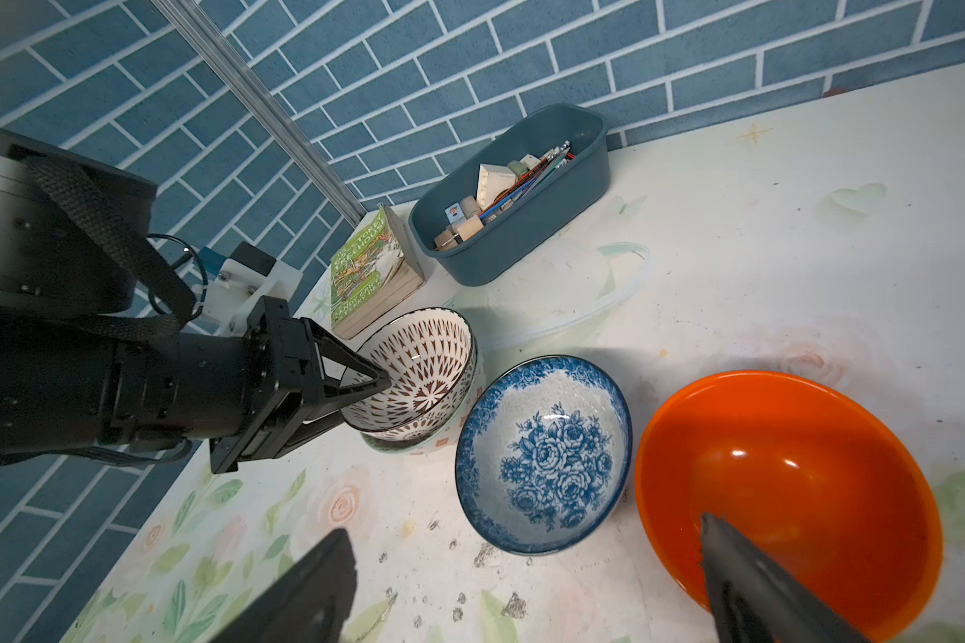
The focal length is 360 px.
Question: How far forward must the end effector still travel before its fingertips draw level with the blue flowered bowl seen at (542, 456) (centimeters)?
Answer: approximately 14.0cm

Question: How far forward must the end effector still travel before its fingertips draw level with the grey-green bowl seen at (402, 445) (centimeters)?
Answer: approximately 14.5cm

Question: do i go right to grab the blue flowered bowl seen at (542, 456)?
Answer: yes

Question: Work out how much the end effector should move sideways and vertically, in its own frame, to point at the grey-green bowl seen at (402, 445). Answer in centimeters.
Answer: left by 9.0cm / down by 10.4cm

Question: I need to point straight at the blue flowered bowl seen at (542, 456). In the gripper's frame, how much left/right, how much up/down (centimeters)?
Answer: right by 1.6cm / down by 10.8cm

